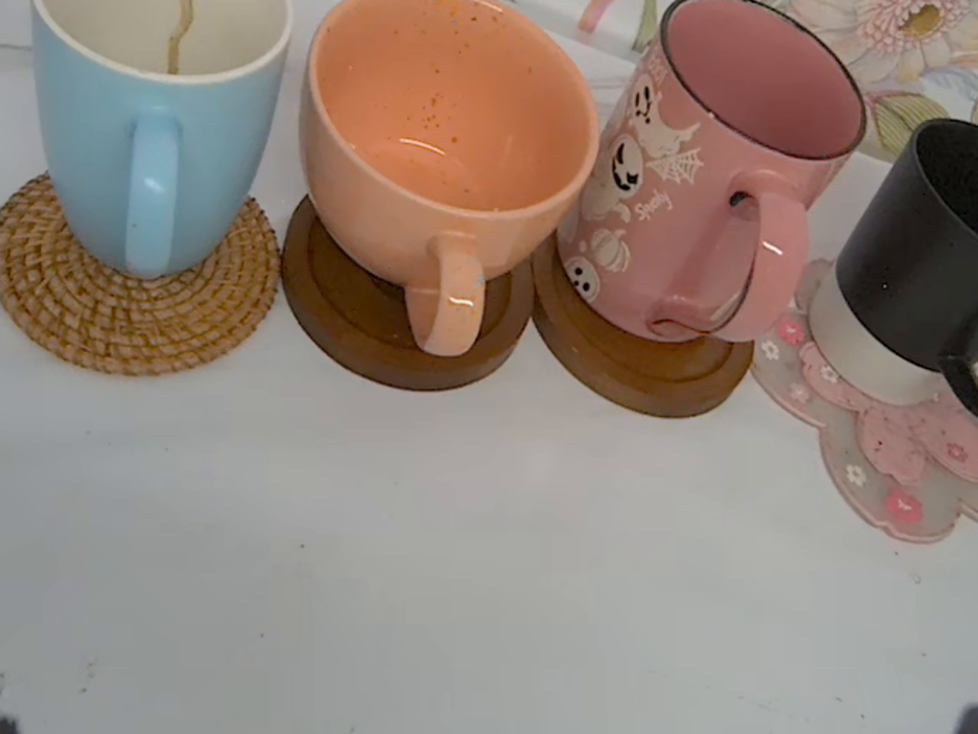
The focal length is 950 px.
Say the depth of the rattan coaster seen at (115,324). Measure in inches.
About 13.7 inches.

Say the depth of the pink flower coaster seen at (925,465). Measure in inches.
About 17.1 inches.

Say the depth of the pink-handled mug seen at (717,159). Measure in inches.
About 13.5 inches.

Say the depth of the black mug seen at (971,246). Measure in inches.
About 15.0 inches.

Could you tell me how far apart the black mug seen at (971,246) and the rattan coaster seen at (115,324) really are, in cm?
They're about 33.3 centimeters apart.

